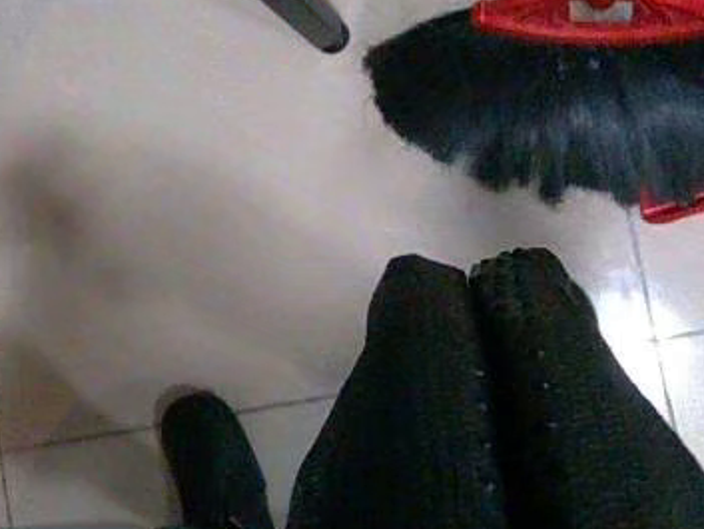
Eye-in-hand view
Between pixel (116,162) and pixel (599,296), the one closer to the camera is pixel (599,296).
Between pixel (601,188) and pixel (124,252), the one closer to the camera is pixel (601,188).
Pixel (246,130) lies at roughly 652 mm from the camera.
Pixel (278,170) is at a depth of 646 mm.
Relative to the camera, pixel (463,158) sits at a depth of 603 mm.
